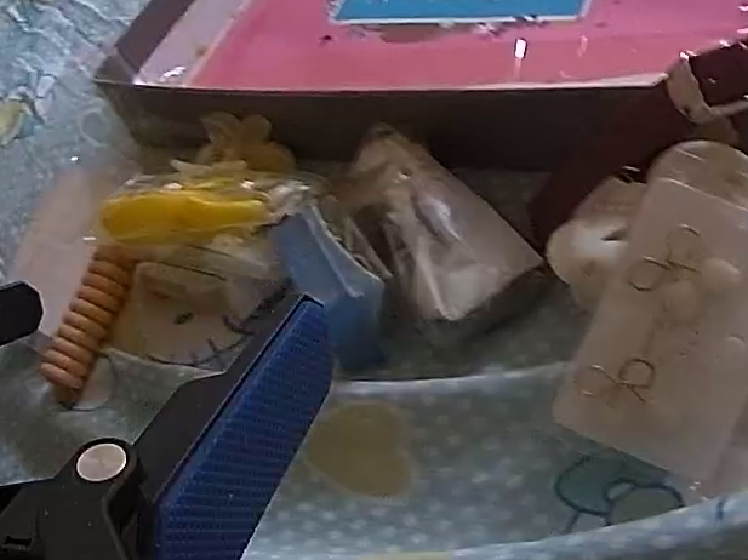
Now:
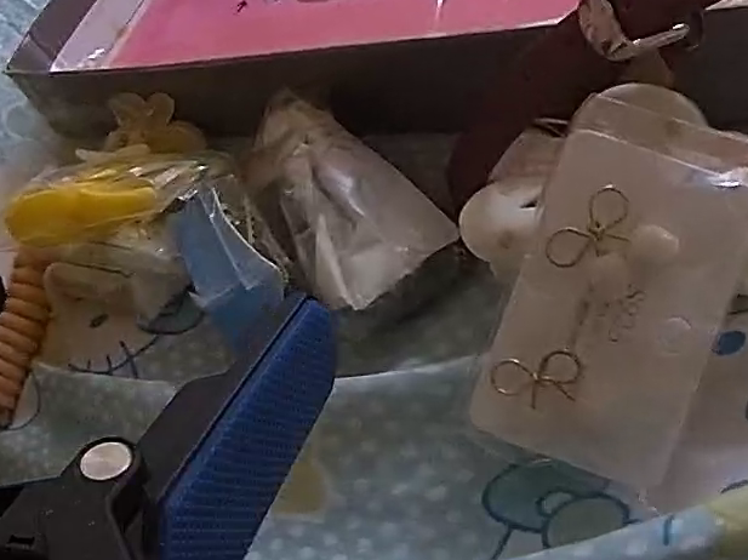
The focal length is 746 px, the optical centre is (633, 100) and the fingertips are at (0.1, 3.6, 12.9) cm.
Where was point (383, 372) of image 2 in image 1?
[470, 376]
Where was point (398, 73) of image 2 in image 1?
[491, 117]
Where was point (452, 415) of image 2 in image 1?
[535, 413]
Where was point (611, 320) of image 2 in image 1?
[679, 337]
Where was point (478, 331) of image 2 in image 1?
[554, 344]
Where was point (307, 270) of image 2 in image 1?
[405, 284]
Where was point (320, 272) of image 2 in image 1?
[418, 286]
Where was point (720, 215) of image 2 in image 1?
out of view
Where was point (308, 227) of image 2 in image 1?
[407, 246]
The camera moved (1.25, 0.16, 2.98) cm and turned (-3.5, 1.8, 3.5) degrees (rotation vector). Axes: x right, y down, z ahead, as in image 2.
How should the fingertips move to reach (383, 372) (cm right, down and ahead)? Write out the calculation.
In image 1: (470, 376)
Lens distortion: too large to triangulate
Depth by eye: about 14.8 cm
Right of the camera: about -5.4 cm
Down from the camera: about 5.9 cm
Offset = (right, down, depth) - fingertips = (-5.4, 5.9, 14.8) - (0.1, 3.6, 12.9) = (-5.5, 2.3, 1.9) cm
Between the fingers? no
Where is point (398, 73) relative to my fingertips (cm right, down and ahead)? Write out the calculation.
In image 1: (491, 117)
Lens distortion: too large to triangulate
Depth by eye: about 19.0 cm
Right of the camera: about -6.2 cm
Down from the camera: about -0.7 cm
Offset = (right, down, depth) - fingertips = (-6.2, -0.7, 19.0) - (0.1, 3.6, 12.9) = (-6.3, -4.3, 6.1) cm
Between the fingers? no
